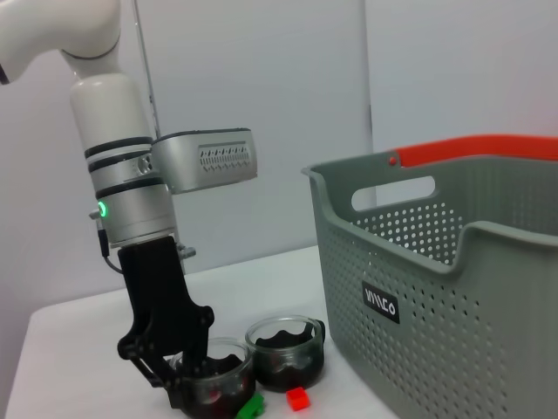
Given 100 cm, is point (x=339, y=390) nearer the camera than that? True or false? true
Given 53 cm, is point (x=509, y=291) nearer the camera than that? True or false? true
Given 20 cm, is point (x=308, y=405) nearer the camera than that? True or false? false
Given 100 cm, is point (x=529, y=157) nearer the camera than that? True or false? true
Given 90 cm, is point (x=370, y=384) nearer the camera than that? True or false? true
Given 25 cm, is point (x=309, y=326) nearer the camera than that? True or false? false
